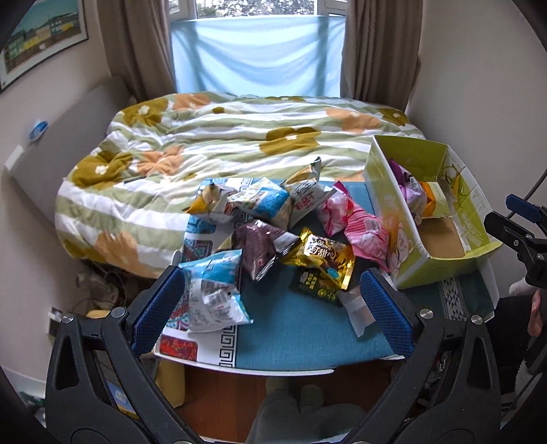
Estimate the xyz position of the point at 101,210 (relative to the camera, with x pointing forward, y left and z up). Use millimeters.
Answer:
(636, 684, -4)

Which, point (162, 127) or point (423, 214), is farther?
point (162, 127)

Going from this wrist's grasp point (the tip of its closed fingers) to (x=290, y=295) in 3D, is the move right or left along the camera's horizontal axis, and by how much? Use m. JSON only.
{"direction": "right", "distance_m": 0.030}

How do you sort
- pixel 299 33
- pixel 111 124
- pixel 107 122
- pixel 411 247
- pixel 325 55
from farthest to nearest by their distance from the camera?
pixel 325 55
pixel 299 33
pixel 107 122
pixel 111 124
pixel 411 247

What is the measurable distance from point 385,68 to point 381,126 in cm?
62.3

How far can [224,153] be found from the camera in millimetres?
861

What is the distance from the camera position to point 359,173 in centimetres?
76.9

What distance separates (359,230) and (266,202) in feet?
0.535

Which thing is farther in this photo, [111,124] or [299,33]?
[299,33]

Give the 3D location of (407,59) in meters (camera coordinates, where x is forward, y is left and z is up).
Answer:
(0.958, -0.938, 1.046)

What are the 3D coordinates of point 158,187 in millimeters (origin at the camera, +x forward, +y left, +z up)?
(756, 458, 87)

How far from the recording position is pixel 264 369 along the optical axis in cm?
24.6

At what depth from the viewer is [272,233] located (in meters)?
0.333

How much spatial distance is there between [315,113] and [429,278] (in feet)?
3.151

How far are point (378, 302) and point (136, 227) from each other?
0.791 meters

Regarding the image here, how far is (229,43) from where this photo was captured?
1113 millimetres

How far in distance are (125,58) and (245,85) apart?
0.952m

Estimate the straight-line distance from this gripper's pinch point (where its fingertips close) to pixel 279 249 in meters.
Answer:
0.203

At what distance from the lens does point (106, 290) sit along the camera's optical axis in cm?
81.9

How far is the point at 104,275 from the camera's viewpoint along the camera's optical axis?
82.5 cm

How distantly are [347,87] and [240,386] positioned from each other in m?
1.918

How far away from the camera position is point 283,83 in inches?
53.68

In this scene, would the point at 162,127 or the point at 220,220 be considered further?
the point at 162,127

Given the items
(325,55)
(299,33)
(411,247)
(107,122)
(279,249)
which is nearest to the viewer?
(411,247)

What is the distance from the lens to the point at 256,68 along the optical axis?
4.174ft

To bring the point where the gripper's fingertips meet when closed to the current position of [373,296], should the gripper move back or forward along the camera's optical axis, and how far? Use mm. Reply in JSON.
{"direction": "back", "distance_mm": 41}

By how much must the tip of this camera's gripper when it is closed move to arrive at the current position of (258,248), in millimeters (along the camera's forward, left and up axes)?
(178, 21, -23)
